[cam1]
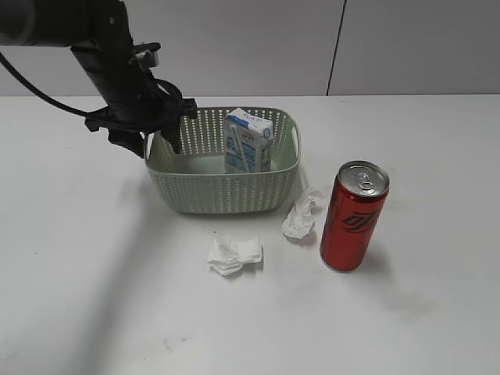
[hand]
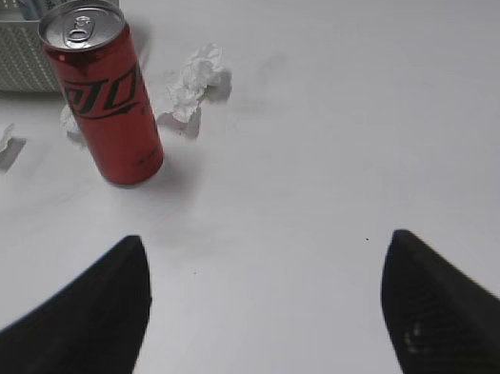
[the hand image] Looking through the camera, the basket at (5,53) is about 40 cm away.
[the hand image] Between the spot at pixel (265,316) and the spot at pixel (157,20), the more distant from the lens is the spot at pixel (157,20).
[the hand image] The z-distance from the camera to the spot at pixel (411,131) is 42 cm.
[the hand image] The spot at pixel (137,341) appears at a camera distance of 11 cm.
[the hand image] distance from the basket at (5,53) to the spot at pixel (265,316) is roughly 31 cm
